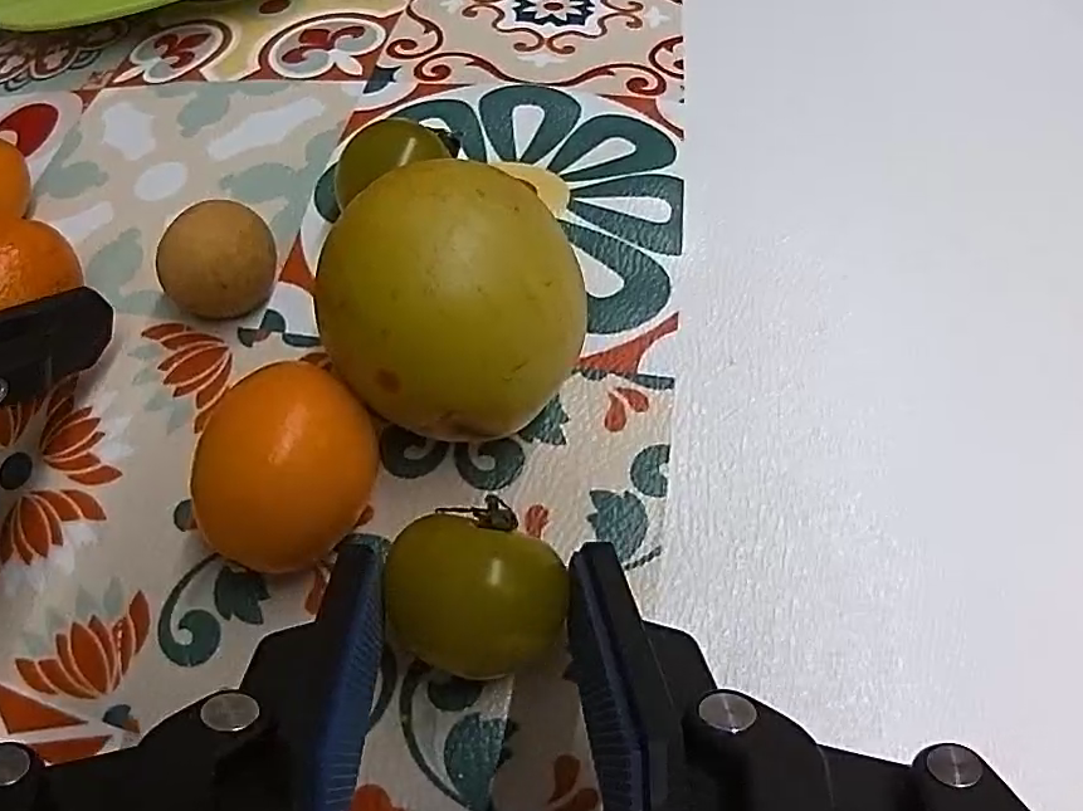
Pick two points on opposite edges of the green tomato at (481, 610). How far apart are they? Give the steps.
Physical size ≈ 2.7 cm
Edge pixels: (455, 511), (498, 675)
Apparent size = √((498 − 455)² + (675 − 511)²) = 170 px
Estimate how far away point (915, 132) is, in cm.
19.6
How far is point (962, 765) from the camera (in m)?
0.060
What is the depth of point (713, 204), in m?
0.183
